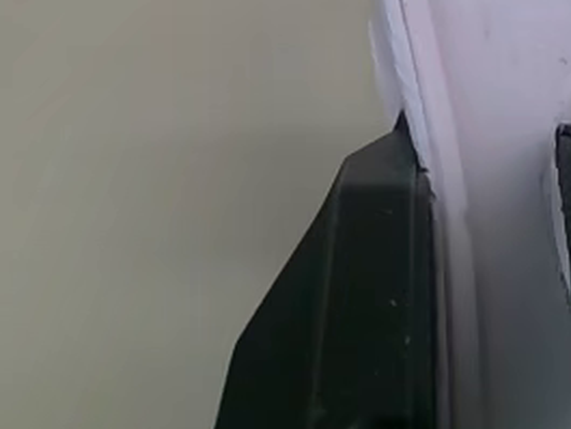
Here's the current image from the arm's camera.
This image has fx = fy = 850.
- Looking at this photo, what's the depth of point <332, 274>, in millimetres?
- Around 70mm
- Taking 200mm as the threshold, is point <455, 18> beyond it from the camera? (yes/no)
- No
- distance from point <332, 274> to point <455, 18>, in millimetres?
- Around 44mm
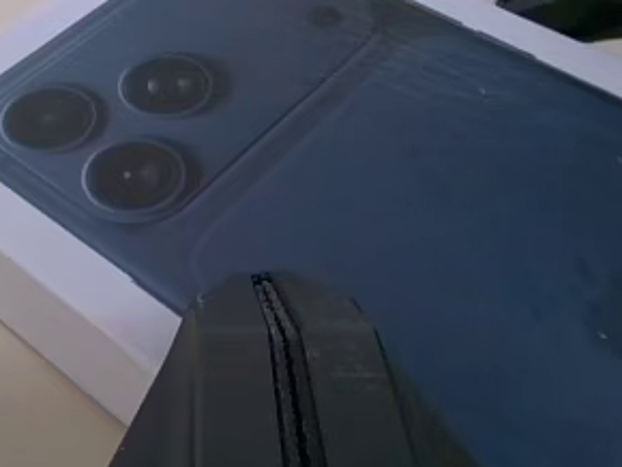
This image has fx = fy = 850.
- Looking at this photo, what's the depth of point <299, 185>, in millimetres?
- Around 125mm
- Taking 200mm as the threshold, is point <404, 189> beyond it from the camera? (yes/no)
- No
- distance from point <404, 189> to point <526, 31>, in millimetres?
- Around 47mm
